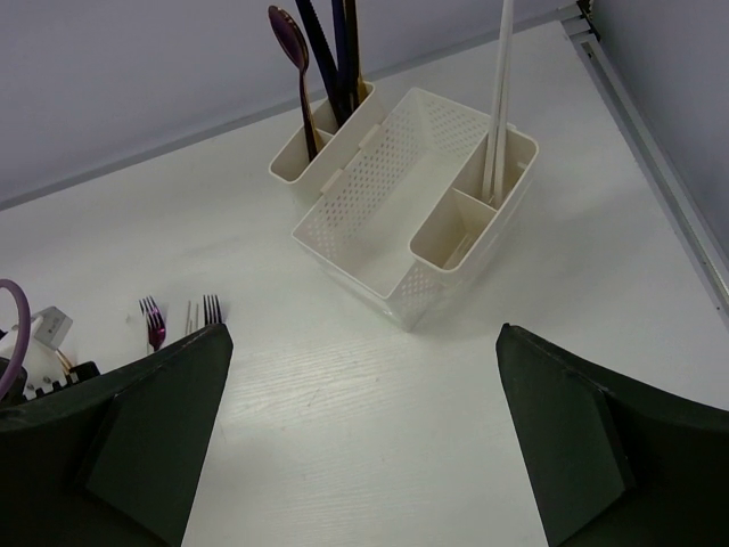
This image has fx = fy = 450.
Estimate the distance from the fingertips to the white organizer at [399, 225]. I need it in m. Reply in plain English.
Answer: It's 0.366m.
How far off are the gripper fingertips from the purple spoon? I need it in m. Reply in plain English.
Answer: Close to 0.327m.
